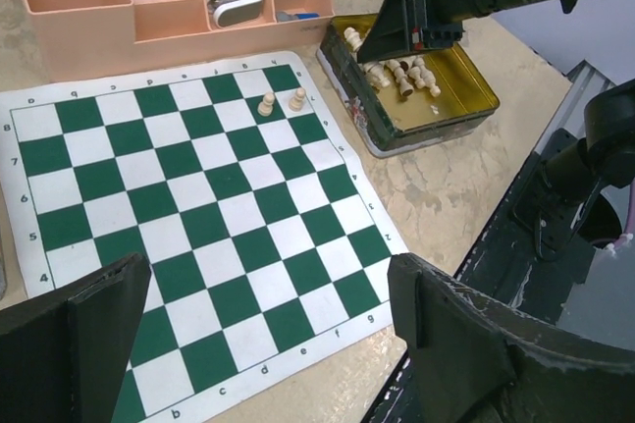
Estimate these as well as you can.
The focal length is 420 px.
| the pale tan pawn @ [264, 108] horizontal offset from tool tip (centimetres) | left by 2.6 |
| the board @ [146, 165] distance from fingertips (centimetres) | 28.8 |
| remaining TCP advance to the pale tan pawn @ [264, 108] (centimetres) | 29.6 |
